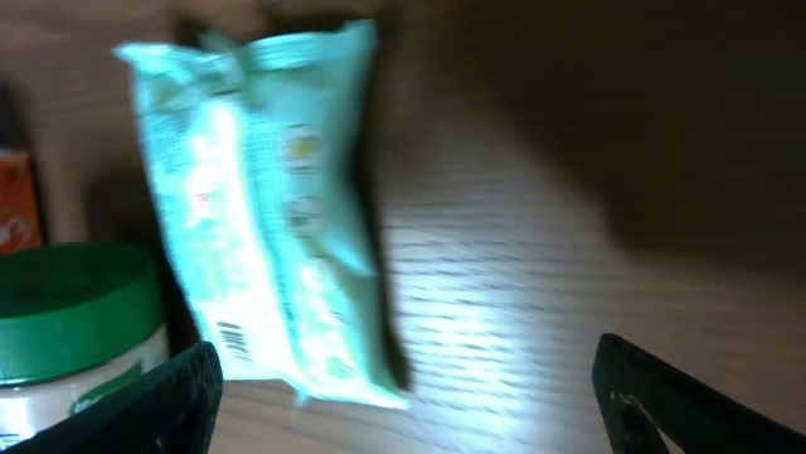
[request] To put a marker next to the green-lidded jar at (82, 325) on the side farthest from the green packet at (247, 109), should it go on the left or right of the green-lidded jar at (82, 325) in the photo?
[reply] Left
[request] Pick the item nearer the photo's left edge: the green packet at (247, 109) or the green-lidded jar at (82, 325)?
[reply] The green-lidded jar
